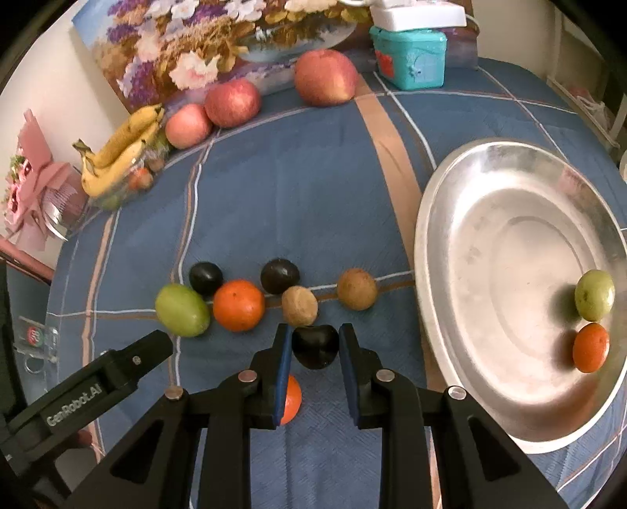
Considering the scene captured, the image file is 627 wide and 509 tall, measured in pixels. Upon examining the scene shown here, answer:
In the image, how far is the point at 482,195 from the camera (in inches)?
5.74

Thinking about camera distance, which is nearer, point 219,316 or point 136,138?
point 219,316

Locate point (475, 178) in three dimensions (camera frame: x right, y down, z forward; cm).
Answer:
(12.2, -6.8, 14.1)

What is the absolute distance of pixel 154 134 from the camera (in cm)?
25.6

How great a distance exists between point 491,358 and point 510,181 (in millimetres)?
141

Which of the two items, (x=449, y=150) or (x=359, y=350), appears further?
(x=449, y=150)

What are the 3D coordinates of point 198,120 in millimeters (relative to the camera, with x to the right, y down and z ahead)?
(-155, -201, 253)

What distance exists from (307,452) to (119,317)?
0.247 m

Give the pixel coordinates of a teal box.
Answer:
(410, 55)

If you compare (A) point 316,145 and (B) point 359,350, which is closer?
(B) point 359,350

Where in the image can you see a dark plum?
[316, 345]

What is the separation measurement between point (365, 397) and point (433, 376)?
78mm

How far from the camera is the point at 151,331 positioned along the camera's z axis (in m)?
0.188

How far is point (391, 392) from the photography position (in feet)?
0.218

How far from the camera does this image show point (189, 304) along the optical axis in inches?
6.12

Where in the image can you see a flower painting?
[219, 42]

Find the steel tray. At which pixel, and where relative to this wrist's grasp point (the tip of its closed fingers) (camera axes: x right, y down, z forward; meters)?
(451, 219), offset (0.093, -0.070, 0.012)

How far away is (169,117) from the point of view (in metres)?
0.249

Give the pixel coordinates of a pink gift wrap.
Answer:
[35, 188]

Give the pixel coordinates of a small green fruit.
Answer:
(594, 294)

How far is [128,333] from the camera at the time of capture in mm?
197

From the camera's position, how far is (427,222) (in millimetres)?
124

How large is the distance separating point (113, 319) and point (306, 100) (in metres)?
0.349
